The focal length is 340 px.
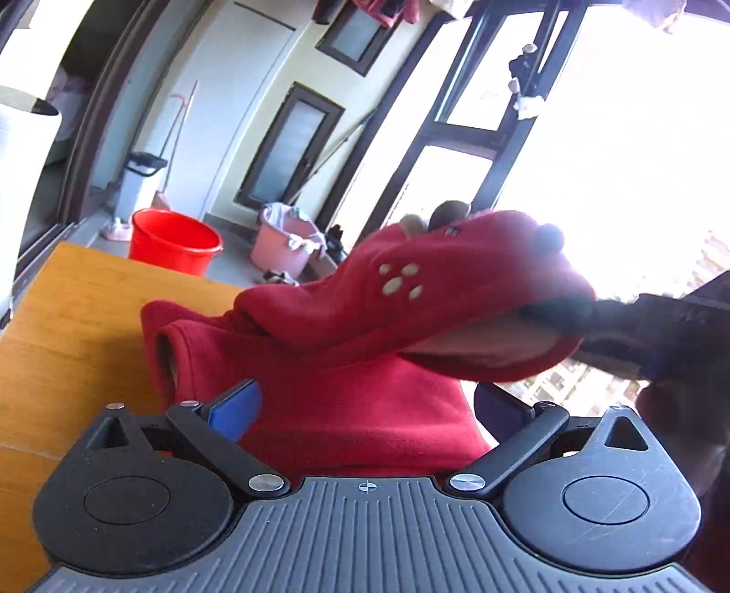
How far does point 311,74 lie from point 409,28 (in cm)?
92.2

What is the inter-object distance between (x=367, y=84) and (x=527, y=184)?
1650 millimetres

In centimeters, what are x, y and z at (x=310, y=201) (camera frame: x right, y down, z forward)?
(-41.8, -77.7, 257.2)

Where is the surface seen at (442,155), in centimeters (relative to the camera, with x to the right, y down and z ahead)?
(44.4, -82.7, 179.0)

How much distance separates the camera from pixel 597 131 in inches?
40.37

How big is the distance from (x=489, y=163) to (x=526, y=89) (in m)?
0.423

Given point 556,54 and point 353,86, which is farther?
point 353,86

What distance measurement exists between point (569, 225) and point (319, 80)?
1991 millimetres

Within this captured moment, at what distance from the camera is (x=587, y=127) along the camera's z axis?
1.060 m

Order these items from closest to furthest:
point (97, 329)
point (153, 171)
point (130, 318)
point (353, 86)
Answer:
point (97, 329)
point (130, 318)
point (153, 171)
point (353, 86)

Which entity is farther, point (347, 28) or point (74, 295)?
point (347, 28)

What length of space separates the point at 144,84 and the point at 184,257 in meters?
1.663

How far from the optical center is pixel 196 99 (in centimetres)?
179.8

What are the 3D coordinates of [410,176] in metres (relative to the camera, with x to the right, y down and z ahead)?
(0.277, -0.742, 1.938)

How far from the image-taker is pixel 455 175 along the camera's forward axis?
1.673 metres

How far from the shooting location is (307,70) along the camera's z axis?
203.3 cm

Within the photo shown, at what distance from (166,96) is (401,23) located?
72.75 inches

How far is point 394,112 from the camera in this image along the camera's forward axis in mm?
2325

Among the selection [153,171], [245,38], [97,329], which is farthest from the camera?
[245,38]

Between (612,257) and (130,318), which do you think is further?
(612,257)

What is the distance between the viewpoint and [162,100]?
168.1 centimetres

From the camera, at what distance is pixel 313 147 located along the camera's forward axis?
236.1 cm

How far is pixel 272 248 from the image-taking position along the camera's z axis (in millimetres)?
1963
